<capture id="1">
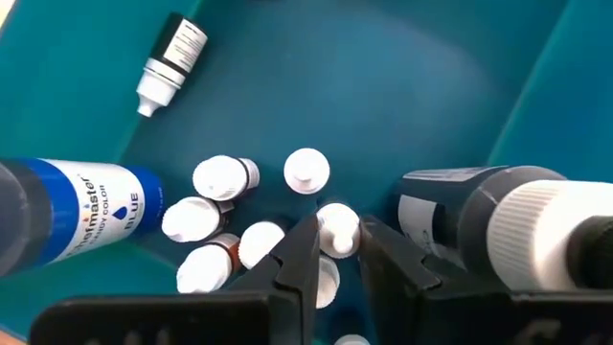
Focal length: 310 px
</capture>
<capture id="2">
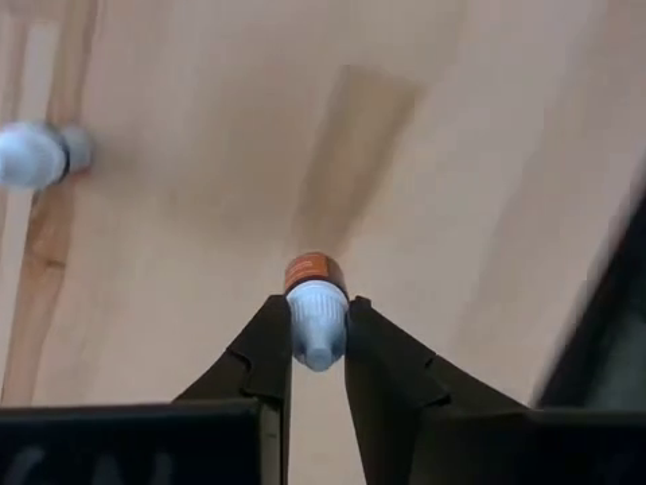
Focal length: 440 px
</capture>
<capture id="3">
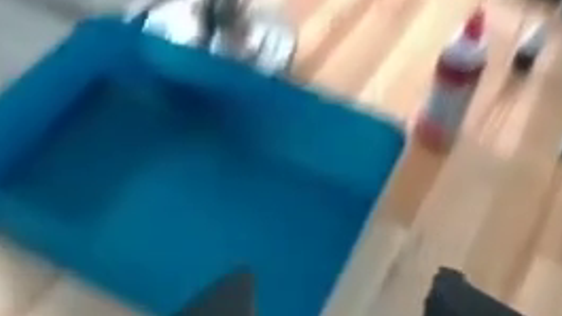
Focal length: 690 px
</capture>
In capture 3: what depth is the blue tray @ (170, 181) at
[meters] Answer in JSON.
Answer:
{"answer_m": 0.497}
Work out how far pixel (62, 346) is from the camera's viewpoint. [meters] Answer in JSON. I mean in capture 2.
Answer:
{"answer_m": 0.165}
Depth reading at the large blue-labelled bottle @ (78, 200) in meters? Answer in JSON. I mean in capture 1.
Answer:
{"answer_m": 0.097}
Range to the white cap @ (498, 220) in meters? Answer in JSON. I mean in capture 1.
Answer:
{"answer_m": 0.069}
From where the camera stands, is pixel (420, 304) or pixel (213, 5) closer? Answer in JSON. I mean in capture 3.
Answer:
{"answer": "pixel (420, 304)"}
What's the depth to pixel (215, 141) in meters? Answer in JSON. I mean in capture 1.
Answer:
{"answer_m": 0.157}
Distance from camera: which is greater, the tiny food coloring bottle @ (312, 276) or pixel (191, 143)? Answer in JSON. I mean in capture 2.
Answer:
{"answer": "pixel (191, 143)"}
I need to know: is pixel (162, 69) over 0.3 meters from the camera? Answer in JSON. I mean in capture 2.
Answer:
{"answer": false}
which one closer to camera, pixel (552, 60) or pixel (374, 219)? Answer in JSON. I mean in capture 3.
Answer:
{"answer": "pixel (374, 219)"}
